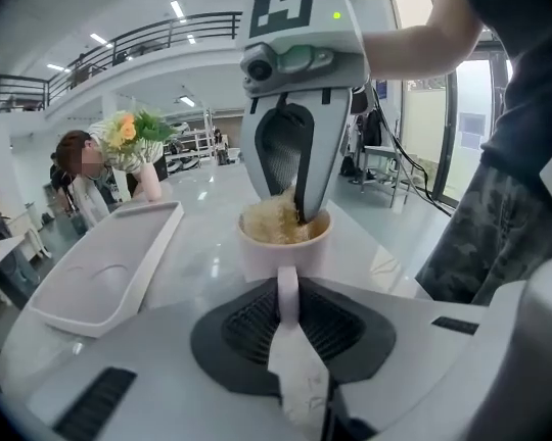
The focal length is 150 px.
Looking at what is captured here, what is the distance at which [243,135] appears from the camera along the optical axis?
125mm

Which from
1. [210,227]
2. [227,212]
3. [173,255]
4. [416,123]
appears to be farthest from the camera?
[416,123]

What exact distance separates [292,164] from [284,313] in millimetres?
125

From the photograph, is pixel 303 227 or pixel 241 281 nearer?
pixel 303 227

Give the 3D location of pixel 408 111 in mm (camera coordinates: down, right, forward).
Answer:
(-1966, 2441, 1848)

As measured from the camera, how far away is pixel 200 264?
20.8 cm

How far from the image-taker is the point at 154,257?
198mm

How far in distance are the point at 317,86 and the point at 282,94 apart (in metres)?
0.03

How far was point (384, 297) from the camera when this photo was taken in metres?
0.14

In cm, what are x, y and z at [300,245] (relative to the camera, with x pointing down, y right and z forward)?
(1.8, 1.7, 11.0)

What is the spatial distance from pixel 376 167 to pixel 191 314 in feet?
9.24

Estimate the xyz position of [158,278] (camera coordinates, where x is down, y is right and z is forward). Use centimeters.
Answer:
(8.2, -15.9, 18.2)

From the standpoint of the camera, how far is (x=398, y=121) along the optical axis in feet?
6.31

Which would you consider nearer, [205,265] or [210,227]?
[205,265]

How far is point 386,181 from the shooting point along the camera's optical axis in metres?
2.16

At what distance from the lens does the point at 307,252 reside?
11.2 cm

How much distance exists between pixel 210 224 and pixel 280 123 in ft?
0.82

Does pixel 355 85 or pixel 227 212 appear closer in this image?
pixel 355 85

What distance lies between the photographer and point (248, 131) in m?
0.12

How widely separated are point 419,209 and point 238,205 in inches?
97.90

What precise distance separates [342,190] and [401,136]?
1617 mm

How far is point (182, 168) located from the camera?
276.2 cm

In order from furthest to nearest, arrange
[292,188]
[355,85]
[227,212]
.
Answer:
[227,212], [292,188], [355,85]
